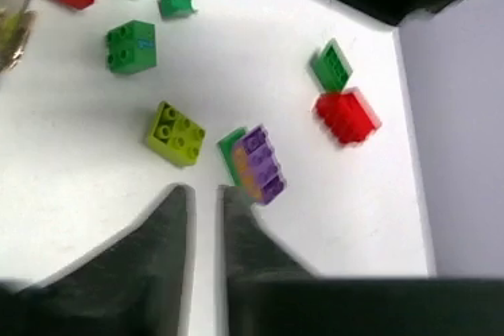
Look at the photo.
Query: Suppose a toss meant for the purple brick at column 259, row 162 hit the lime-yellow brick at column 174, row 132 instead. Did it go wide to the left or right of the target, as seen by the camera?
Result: left
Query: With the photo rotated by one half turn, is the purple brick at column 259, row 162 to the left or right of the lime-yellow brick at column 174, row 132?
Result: left
